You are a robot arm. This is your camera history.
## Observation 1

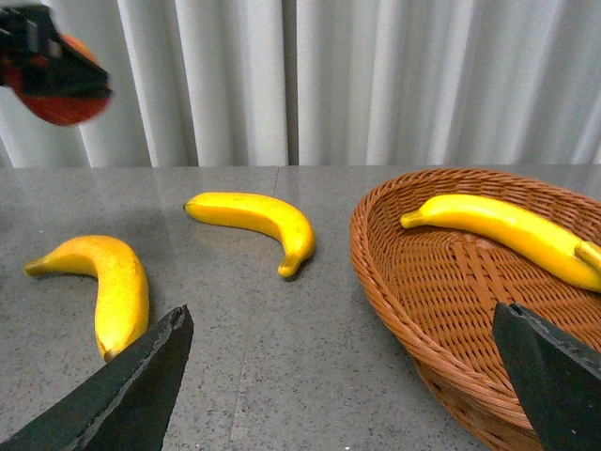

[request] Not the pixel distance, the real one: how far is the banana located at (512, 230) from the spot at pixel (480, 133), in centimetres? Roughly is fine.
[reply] around 34 centimeters
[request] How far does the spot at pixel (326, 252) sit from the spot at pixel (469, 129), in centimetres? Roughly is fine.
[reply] around 41 centimeters
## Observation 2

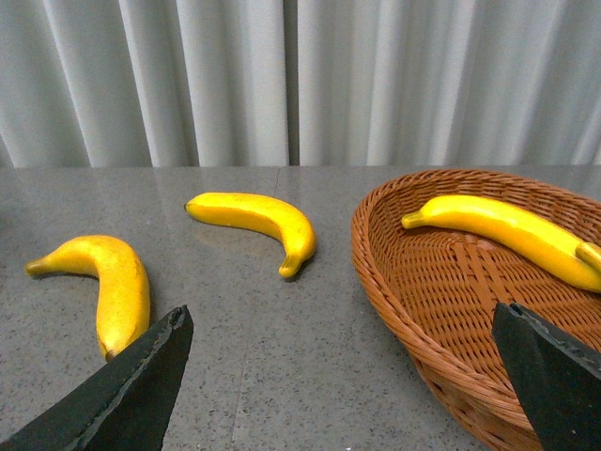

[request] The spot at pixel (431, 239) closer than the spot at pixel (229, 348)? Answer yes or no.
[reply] no
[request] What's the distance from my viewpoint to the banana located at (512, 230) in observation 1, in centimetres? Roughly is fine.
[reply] around 37 centimeters
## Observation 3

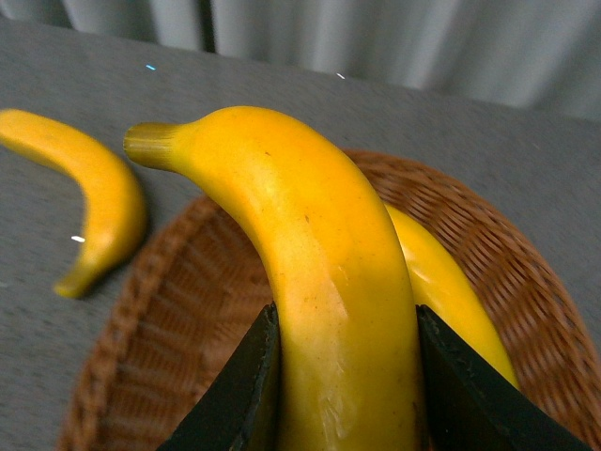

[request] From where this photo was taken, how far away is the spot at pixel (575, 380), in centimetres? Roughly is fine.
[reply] around 21 centimeters
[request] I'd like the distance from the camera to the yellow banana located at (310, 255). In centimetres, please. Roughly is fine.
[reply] around 9 centimeters
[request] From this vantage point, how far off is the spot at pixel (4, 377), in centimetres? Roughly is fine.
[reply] around 24 centimeters
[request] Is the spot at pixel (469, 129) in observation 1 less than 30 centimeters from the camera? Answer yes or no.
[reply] no
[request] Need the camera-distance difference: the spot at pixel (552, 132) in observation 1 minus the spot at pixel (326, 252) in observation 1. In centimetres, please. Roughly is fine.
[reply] around 23 centimeters
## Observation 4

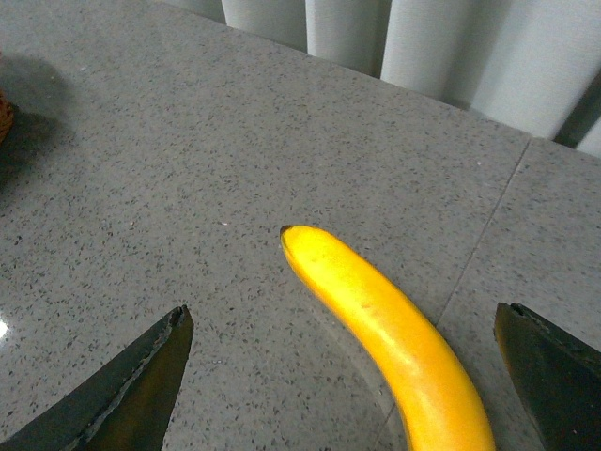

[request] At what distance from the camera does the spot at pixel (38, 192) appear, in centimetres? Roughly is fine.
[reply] around 30 centimeters
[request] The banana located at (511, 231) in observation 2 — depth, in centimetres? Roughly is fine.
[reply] around 37 centimeters
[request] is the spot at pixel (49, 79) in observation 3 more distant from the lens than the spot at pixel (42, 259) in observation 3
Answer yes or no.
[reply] yes
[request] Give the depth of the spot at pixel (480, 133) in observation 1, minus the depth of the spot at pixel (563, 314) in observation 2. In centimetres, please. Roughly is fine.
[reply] 34 centimeters
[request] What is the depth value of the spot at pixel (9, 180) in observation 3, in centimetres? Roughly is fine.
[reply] around 33 centimeters
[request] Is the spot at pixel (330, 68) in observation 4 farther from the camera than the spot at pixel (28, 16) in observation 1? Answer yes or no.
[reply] yes
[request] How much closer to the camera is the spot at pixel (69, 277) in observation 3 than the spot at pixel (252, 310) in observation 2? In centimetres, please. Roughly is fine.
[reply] 7 centimeters
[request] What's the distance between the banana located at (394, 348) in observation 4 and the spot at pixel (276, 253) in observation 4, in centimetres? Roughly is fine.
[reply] around 11 centimeters
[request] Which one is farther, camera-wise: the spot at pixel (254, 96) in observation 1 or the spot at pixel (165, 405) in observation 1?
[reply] the spot at pixel (254, 96) in observation 1
